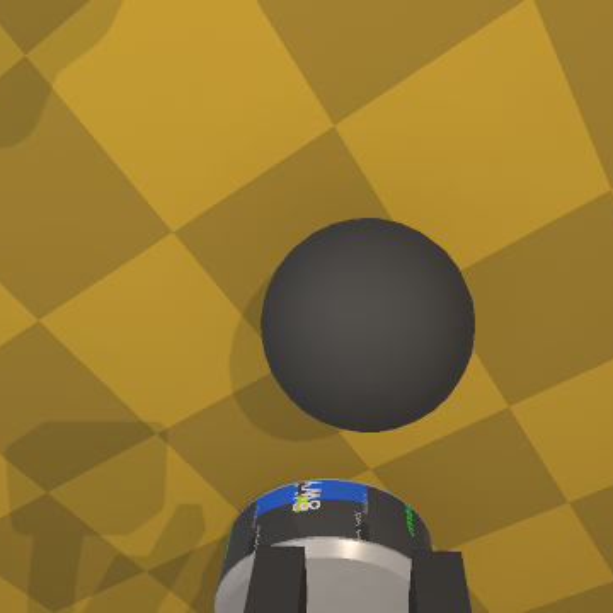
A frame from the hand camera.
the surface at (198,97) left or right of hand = left
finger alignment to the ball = right: 0 centimeters, up: 2 centimeters
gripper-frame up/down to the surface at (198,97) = up: 6 centimeters
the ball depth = 12 centimeters
